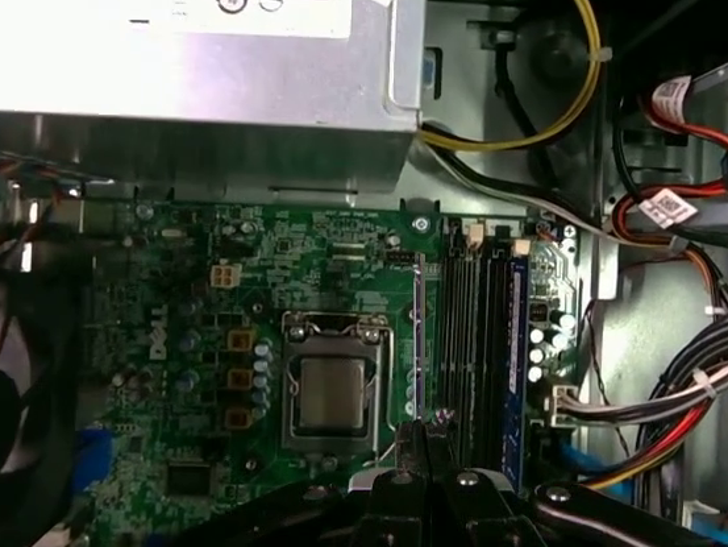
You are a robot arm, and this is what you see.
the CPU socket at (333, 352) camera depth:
247mm
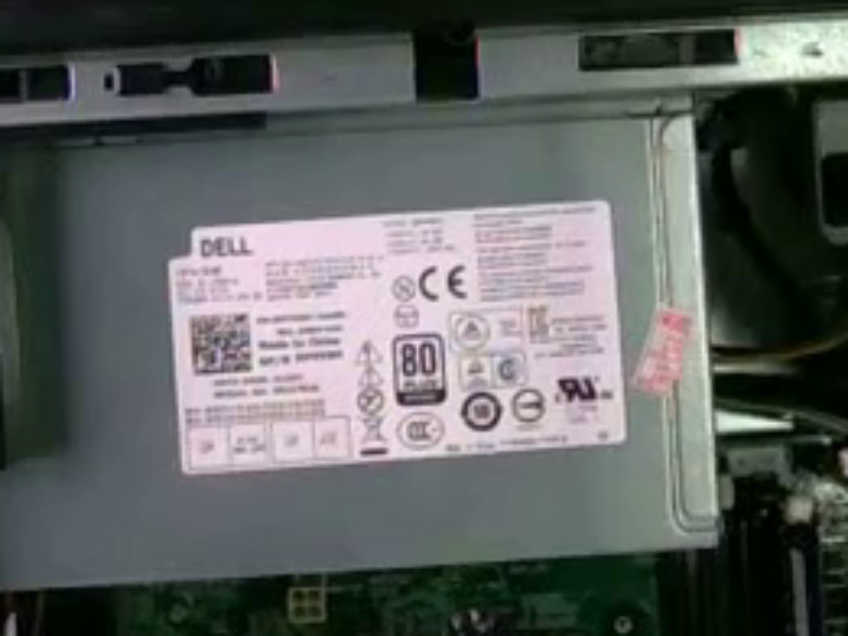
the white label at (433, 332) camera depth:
225mm
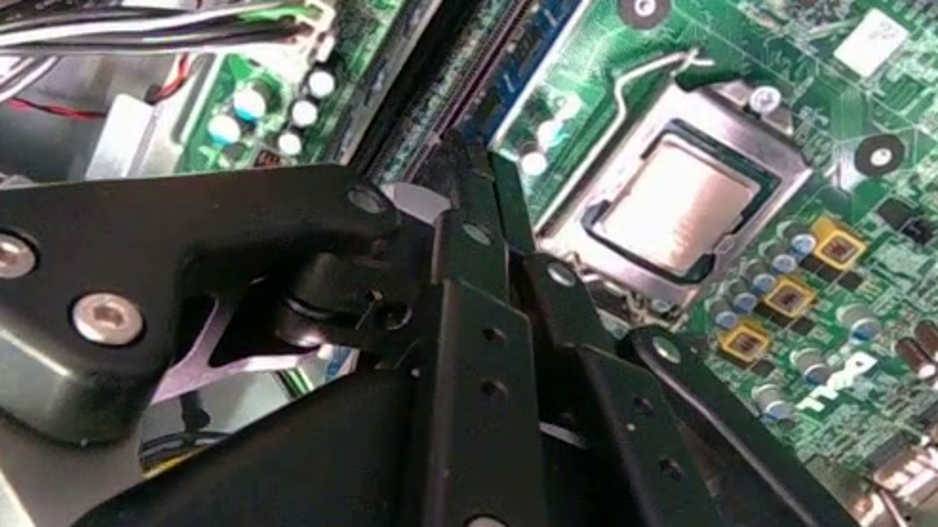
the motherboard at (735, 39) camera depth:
177mm
